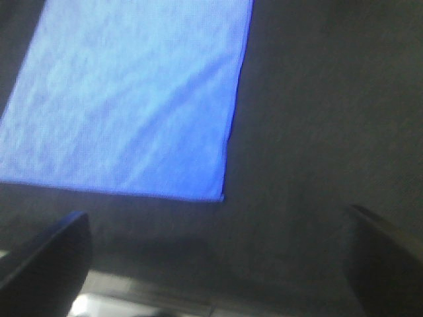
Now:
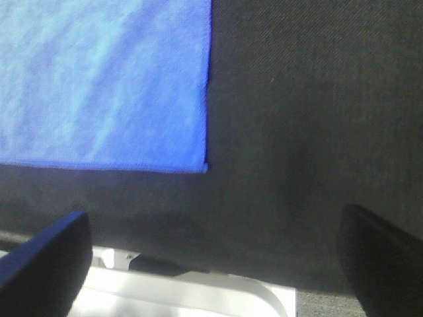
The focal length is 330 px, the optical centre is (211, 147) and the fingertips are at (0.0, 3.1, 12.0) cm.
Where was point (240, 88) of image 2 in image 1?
[254, 143]
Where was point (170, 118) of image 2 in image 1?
[196, 159]
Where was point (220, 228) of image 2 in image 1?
[229, 252]
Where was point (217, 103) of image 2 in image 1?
[235, 152]
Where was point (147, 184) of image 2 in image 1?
[169, 210]
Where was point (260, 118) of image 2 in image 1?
[268, 166]
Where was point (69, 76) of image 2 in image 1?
[120, 125]
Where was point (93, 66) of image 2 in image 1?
[141, 119]
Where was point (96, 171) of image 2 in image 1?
[127, 196]
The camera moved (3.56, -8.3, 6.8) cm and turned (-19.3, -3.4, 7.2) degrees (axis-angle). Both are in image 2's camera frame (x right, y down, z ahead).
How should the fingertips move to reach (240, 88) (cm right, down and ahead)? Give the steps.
Match in image 1: (254, 143)
Lens distortion: small
Without the rotation = (254, 143) rotated by (19.3, 3.4, -7.2) degrees = (270, 19)
Disparity in y = 19 - 88 = -69 px
Pixels from centre = 19 - 147 = -128 px
Depth = (focal length * move down - pixels from centre * move ahead) / disparity = (330 * (-8.3) - (-128) * 6.8) / (-69) = (-2739 - (-870.4)) / (-69) = -1868.6 / (-69) = 27.1 cm
Right of the camera = (x - centre x) * depth / focal length = (240 - 211) * 27.1 / 330 = 2.4 cm
Down from the camera = (y - centre y) * depth / focal length = (88 - 147) * 27.1 / 330 = -4.8 cm
From the fingertips = (right, down, depth) - fingertips = (2.4, -4.8, 27.1) - (0.0, 3.1, 12.0) = (2.4, -7.9, 15.1) cm
If I closed now, would that point be between the fingertips? no
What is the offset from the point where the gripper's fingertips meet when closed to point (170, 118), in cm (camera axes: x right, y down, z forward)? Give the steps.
Match in image 1: (196, 159)
Lens distortion: small
Without the rotation = (196, 159) rotated by (19.3, 3.4, -7.2) degrees = (210, 46)
Disparity in y = 46 - 118 = -72 px
Pixels from centre = 46 - 147 = -101 px
Depth = (focal length * move down - pixels from centre * move ahead) / disparity = (330 * (-8.3) - (-101) * 6.8) / (-72) = (-2739 - (-686.8)) / (-72) = -2052.2 / (-72) = 28.5 cm
Right of the camera = (x - centre x) * depth / focal length = (170 - 211) * 28.5 / 330 = -3.5 cm
Down from the camera = (y - centre y) * depth / focal length = (118 - 147) * 28.5 / 330 = -2.5 cm
From the fingertips = (right, down, depth) - fingertips = (-3.5, -2.5, 28.5) - (0.0, 3.1, 12.0) = (-3.5, -5.6, 16.5) cm
If I closed now, would that point be between the fingertips? no
